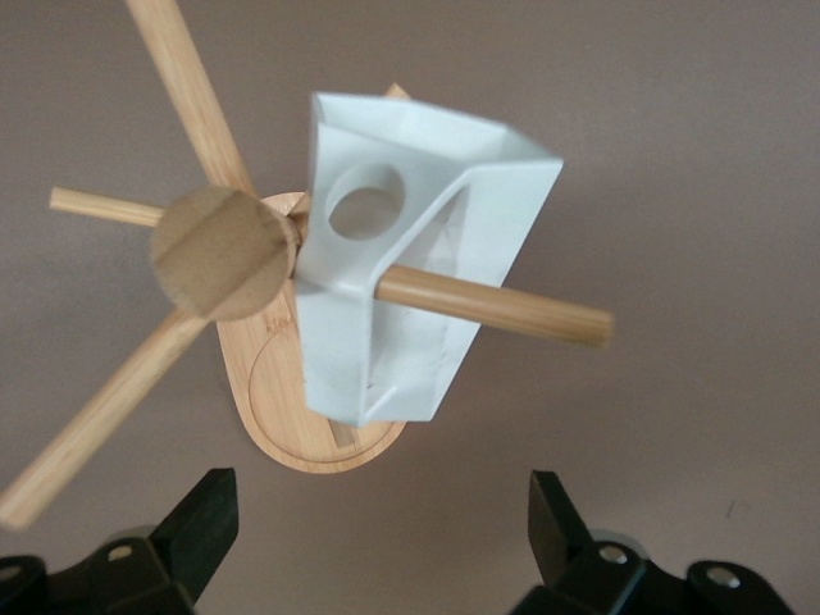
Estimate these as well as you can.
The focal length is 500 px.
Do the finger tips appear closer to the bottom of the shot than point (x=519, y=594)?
no
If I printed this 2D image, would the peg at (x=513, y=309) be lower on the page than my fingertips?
no
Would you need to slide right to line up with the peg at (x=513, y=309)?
yes
